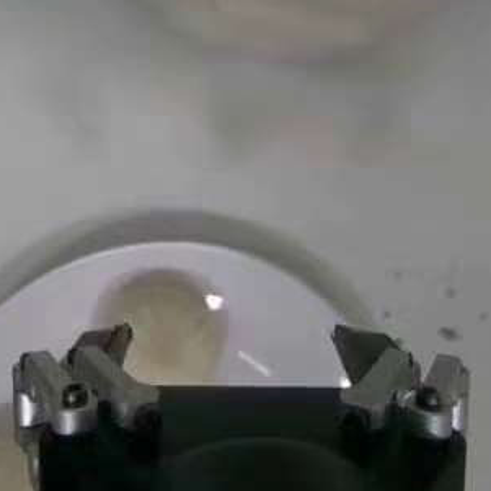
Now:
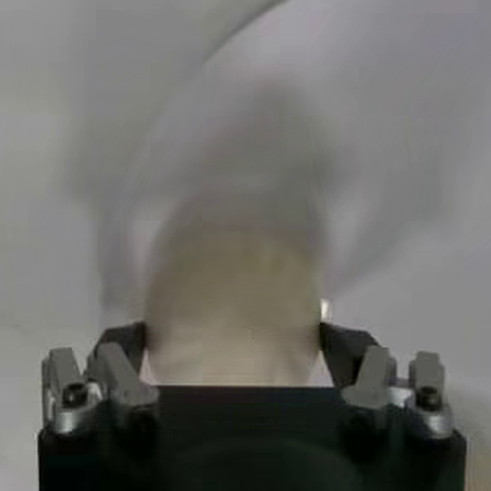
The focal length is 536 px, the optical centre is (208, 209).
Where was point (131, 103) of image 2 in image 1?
out of view
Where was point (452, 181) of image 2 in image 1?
[180, 378]
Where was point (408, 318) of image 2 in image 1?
hidden
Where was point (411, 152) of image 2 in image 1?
[151, 358]
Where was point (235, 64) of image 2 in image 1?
[17, 305]
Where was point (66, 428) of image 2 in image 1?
on the gripper
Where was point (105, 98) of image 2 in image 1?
out of view
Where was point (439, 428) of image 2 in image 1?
on the gripper
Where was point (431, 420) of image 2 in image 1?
on the gripper
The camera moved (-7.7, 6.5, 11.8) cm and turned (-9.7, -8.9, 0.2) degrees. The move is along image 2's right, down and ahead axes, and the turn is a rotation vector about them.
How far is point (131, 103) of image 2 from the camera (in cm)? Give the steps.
Same point in image 1: out of view, so can't triangulate
Estimated depth: about 25.4 cm
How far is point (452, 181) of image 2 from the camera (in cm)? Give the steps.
Same point in image 1: (180, 378)
Lens distortion: small
With the camera's turn undone = (180, 378) rotated by (9.7, 8.9, -0.2) degrees = (264, 283)
Parallax in x = 264 - 452 = -188 px
Pixels from centre = 264 - 208 = 56 px
Depth = (focal length * move right - pixels from centre * move ahead) / parallax = (536 * (-7.7) - 56 * 11.8) / (-188) = (-4127.2 - 660.8) / (-188) = -4788 / (-188) = 25.5 cm
